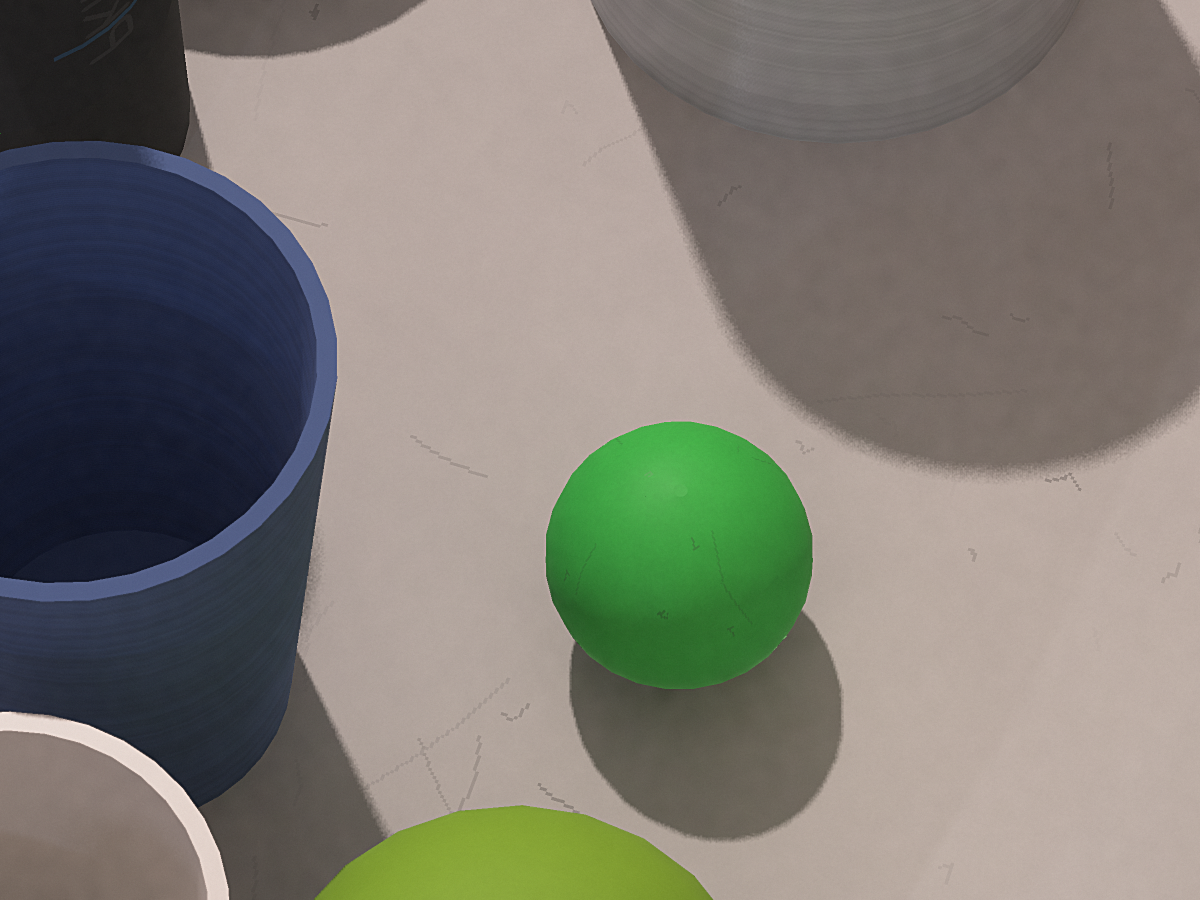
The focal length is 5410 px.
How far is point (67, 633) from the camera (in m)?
0.784
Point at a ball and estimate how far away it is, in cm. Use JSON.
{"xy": [679, 555], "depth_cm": 84.2}
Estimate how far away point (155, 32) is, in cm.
88.7
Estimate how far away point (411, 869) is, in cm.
78.8
